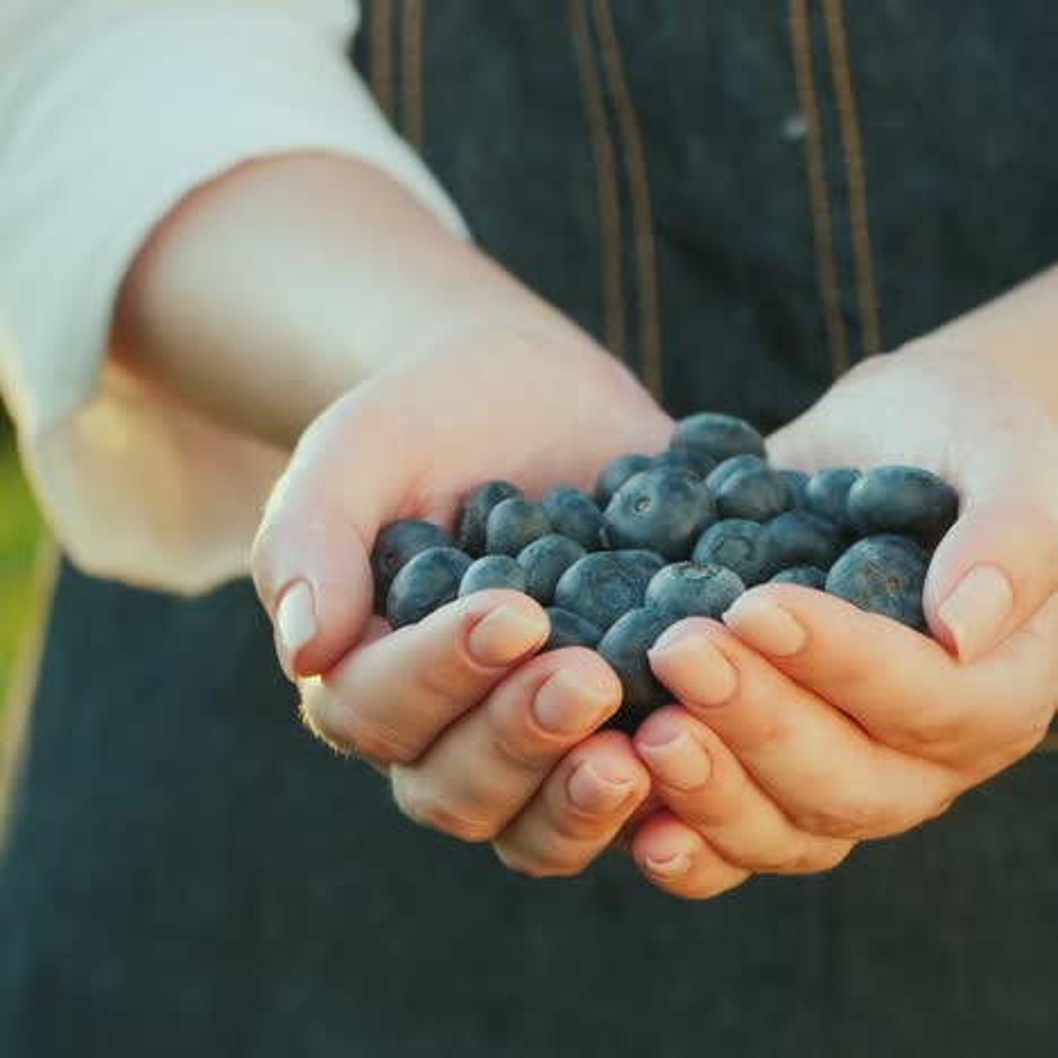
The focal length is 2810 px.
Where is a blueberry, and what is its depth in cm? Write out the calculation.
Pixel: (636, 663)
Opposite edges: (634, 726), (638, 611)
Apparent size = √((638 - 634)² + (726 - 611)²) = 115 px
Actual size ≈ 1.7 cm
Depth = focal length × actual size / apparent size = 2810 × 1.7 / 115 = 41.5 cm
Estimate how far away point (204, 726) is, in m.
0.600
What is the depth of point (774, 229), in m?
0.568
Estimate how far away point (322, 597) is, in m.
0.420
